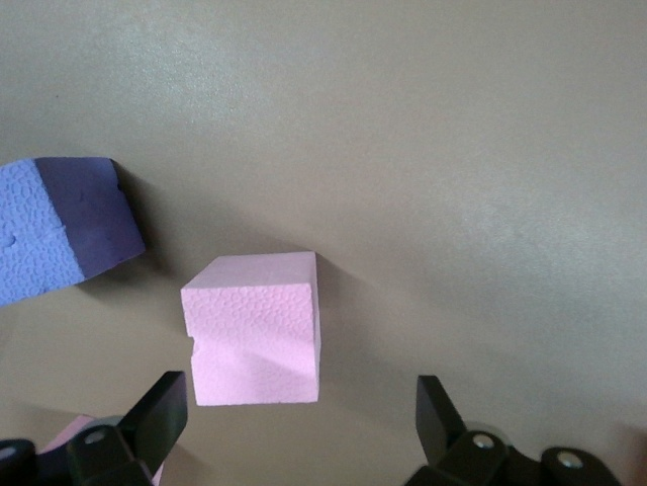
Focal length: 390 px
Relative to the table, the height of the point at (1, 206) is 60 mm.
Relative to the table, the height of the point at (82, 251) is 54 mm.
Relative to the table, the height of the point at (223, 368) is 62 mm.
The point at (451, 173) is 0 mm above the table.
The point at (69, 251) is 60 mm above the table.
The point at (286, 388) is 61 mm above the table.
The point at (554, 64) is 0 mm above the table.
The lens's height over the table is 230 mm.
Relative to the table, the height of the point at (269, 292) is 62 mm.
